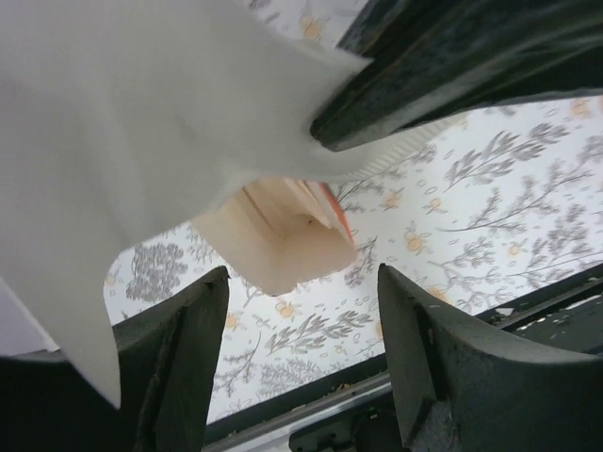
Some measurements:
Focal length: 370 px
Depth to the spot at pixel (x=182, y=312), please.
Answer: 9.6 cm
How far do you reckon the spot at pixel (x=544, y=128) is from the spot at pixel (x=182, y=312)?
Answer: 33.5 cm
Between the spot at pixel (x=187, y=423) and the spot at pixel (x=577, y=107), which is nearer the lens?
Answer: the spot at pixel (x=187, y=423)
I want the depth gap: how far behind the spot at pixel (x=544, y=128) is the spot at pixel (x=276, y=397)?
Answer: 8.1 cm
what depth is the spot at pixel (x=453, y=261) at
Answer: 34.5 cm
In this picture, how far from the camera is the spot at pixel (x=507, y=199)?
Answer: 32.8 cm
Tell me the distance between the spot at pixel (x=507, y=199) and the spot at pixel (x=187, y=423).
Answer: 32.2 cm
